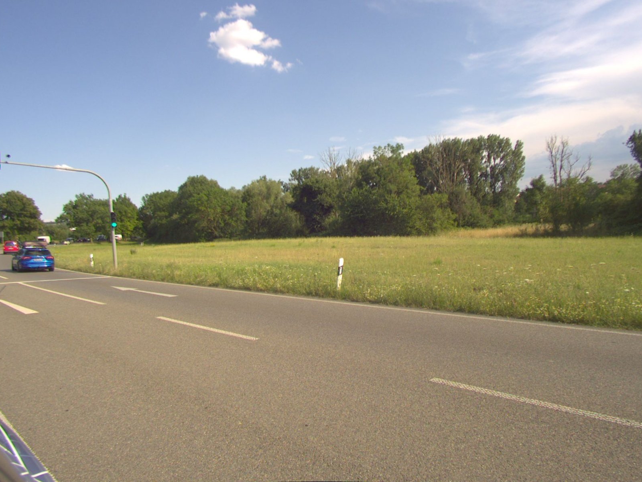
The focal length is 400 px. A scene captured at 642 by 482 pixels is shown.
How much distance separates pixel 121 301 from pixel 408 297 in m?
7.44

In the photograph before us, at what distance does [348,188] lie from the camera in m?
70.1

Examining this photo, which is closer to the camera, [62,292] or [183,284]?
[62,292]

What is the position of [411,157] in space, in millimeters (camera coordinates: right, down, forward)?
(12579, -11252, 55384)

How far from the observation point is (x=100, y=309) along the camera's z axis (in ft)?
30.5

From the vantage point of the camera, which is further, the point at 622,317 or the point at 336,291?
the point at 336,291

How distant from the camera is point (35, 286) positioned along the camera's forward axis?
15.4 m

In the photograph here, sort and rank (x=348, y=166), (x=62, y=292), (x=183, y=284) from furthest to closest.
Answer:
(x=348, y=166)
(x=183, y=284)
(x=62, y=292)

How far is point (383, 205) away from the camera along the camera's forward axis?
176ft

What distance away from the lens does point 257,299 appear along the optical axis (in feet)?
34.1

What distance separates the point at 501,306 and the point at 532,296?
0.78 meters

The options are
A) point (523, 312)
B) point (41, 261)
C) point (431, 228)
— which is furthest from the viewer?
point (431, 228)

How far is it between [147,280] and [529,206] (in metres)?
54.6

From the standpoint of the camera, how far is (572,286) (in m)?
9.13

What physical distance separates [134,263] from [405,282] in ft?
61.6

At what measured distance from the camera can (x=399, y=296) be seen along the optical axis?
936 centimetres

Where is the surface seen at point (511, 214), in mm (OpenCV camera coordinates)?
(36591, -4935, 76503)

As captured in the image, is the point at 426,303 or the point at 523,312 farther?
the point at 426,303

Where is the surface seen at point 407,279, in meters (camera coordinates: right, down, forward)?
(2.45, 1.04, 11.21)

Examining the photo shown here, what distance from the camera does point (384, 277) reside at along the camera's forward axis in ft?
38.5

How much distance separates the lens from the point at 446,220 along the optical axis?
186 feet

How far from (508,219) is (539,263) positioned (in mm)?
69115

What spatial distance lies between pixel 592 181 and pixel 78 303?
4160cm
